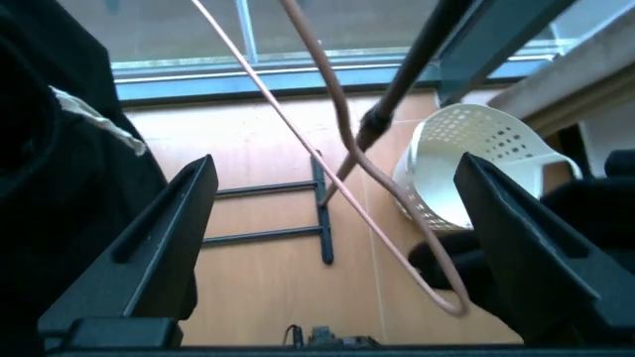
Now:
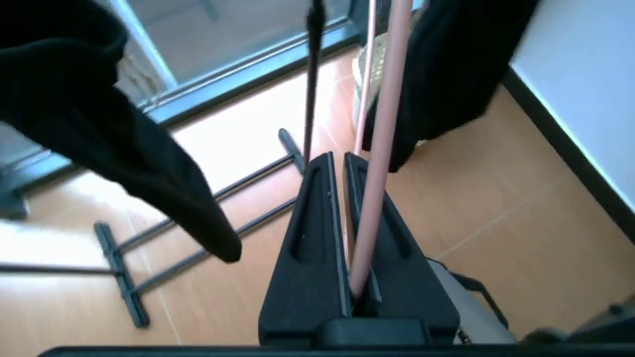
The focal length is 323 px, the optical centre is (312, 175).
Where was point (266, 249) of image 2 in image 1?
[250, 265]
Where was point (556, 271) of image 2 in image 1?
out of view
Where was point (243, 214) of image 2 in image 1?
[241, 222]
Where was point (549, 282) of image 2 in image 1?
out of view
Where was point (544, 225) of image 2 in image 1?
out of view
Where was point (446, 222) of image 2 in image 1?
[444, 321]
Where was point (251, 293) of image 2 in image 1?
[217, 302]
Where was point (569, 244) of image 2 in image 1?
out of view
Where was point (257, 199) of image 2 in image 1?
[261, 213]
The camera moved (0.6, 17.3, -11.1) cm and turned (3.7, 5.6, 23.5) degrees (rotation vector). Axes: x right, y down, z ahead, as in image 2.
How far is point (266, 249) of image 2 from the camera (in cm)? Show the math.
In image 1: (250, 265)
Lens distortion: small
Without the rotation = (250, 265) rotated by (-3.7, -5.6, -23.5) degrees = (263, 314)
Parallax in y = 314 - 249 = 65 px
Pixels from centre = 314 - 175 = 139 px
Depth = (focal length · move down - pixels from centre · move ahead) / parallax = (323 · 17.3 - 139 · (-11.1)) / 65 = (5587.9 - (-1542.9)) / 65 = 7130.8 / 65 = 109.7 cm
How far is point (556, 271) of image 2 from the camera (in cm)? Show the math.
In image 1: out of view, so can't triangulate
Depth ≈ 110.4 cm
